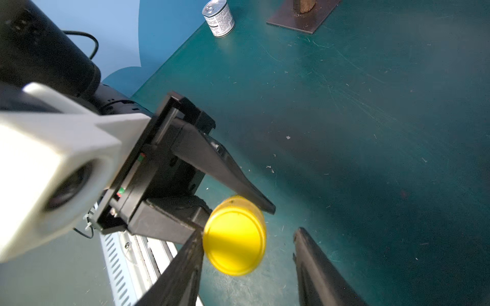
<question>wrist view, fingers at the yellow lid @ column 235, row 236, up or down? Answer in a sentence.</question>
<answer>It has to go up to point at the yellow lid @ column 235, row 236.</answer>
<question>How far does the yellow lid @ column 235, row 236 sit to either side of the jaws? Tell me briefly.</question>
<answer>Roughly 0.2 inches left for the yellow lid @ column 235, row 236.</answer>
